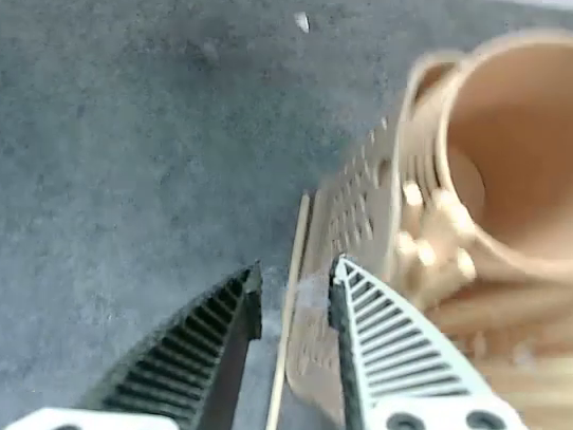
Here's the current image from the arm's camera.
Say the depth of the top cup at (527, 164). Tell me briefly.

Along the camera's viewing axis, the top cup at (527, 164) is 19.0 cm out.

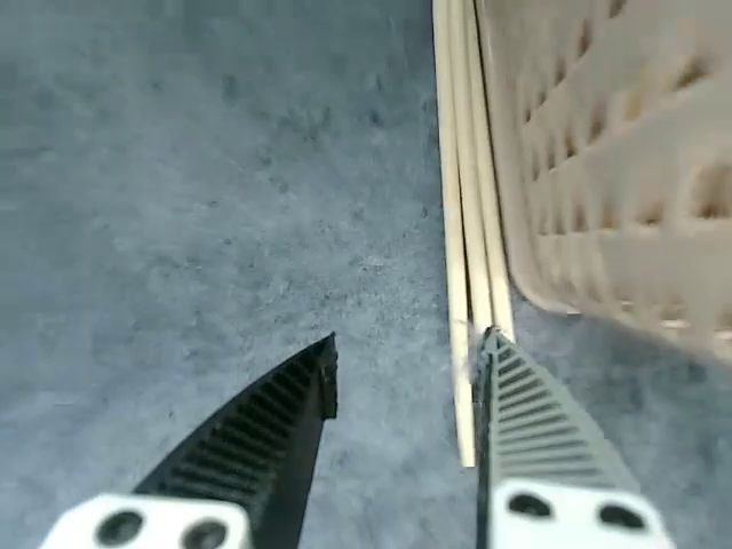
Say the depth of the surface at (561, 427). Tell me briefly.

Along the camera's viewing axis, the surface at (561, 427) is 9.1 cm out.

